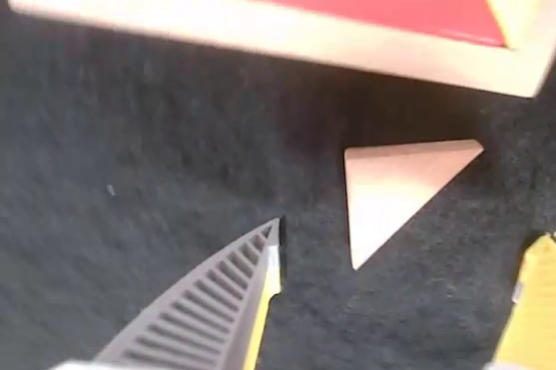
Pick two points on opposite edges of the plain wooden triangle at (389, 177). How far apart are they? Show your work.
True span ~ 2.5 cm
Edge pixels: (361, 147), (419, 209)
Span in the image = sqrt((419 - 361)**2 + (209 - 147)**2) = 85 px
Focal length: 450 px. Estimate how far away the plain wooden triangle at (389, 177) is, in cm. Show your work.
Distance = focal length * true span / span in the image = 450 * 2.5 / 85 = 13.2 cm
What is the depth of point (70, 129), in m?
0.12
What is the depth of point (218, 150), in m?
0.12
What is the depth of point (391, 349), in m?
0.15
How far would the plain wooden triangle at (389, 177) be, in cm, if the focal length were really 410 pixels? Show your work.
Distance = focal length * true span / span in the image = 410 * 2.5 / 85 = 12.1 cm
